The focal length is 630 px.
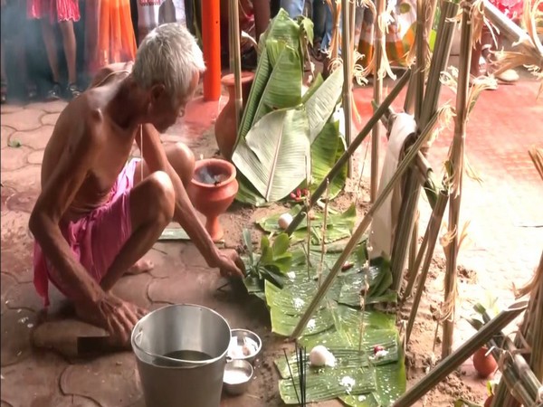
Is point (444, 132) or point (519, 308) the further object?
point (444, 132)

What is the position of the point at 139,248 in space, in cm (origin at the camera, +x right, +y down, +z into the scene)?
(-35, 12, 167)

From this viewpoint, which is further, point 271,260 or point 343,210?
point 343,210

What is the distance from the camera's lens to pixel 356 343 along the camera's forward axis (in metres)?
1.69

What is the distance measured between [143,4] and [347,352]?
1318mm

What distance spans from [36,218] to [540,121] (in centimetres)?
251

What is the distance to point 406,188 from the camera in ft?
5.58

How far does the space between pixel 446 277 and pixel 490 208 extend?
3.16 feet

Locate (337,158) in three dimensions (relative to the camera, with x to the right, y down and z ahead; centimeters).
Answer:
(25, -17, 237)

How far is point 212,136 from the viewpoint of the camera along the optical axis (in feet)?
8.82

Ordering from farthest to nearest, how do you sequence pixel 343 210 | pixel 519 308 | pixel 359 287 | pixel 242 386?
pixel 343 210 → pixel 359 287 → pixel 242 386 → pixel 519 308

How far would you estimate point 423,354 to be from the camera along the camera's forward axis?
5.58 ft

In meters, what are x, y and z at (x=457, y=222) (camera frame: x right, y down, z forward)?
(0.43, 0.04, 1.46)

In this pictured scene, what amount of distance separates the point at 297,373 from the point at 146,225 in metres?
0.55

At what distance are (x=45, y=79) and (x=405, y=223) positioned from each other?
113cm

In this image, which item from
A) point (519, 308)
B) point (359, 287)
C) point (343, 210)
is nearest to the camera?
point (519, 308)

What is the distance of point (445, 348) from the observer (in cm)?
160

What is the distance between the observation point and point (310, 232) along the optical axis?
2.06 metres

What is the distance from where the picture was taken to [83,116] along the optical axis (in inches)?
55.2

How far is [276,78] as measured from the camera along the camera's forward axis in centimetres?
229

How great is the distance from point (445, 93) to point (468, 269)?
129 cm

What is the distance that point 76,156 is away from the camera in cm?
141

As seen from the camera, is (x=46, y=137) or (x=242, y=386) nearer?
(x=46, y=137)
